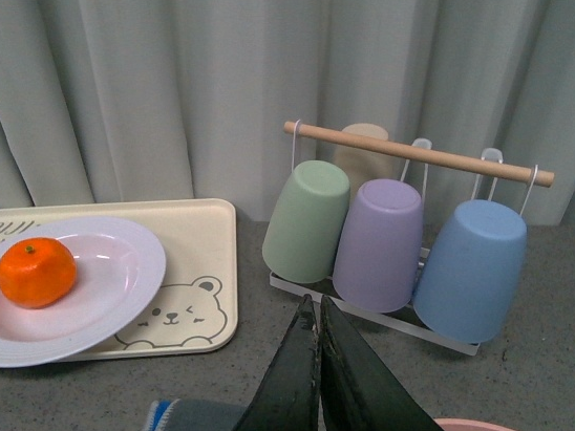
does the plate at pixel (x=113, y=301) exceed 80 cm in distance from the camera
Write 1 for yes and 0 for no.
0

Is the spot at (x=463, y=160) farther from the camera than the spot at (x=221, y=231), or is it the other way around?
spot at (x=221, y=231)

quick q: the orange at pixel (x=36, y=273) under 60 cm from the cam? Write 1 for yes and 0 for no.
1

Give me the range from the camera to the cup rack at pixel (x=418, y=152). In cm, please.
41.0

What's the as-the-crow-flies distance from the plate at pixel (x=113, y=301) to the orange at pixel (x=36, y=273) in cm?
8.3

